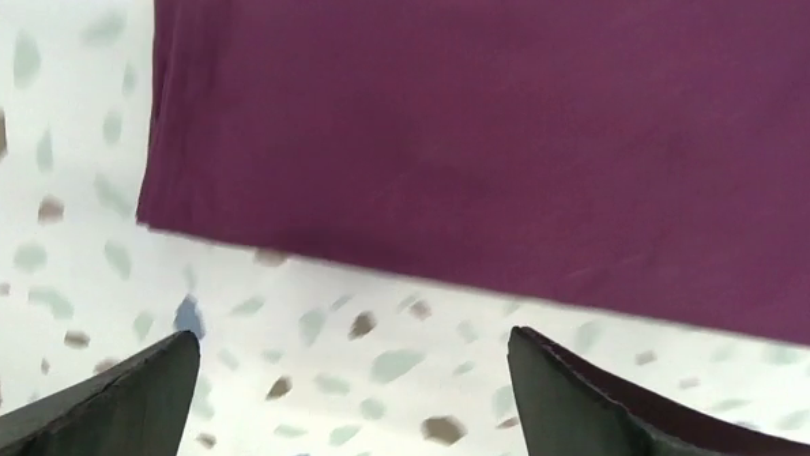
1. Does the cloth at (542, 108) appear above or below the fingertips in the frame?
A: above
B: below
A
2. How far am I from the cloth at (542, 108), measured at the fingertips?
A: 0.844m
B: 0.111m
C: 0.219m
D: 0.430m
B
